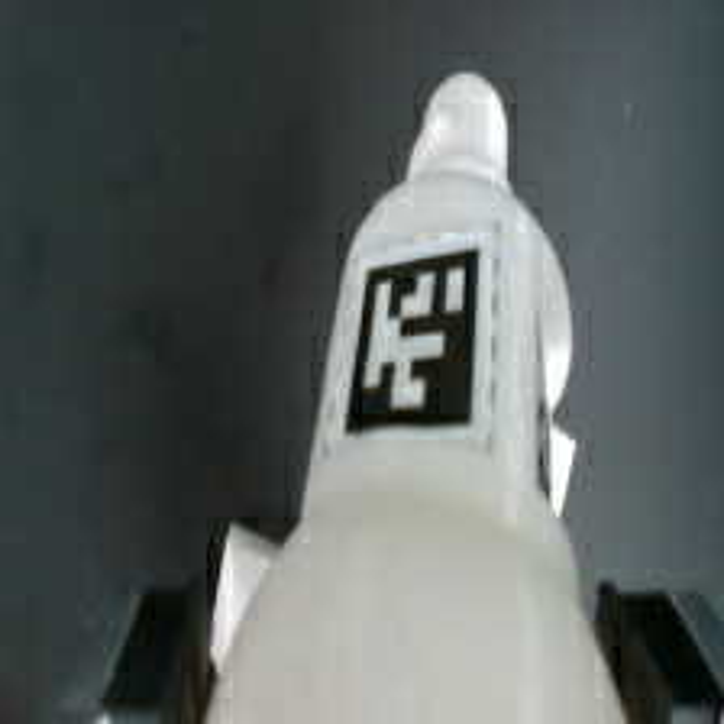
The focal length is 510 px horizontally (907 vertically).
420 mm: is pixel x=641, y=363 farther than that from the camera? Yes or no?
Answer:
no
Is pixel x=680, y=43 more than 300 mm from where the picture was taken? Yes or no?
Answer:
no
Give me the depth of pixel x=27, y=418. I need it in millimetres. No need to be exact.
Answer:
186 mm
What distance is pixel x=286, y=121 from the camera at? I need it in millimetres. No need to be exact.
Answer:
183 mm
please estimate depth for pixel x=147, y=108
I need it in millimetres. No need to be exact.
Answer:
179 mm
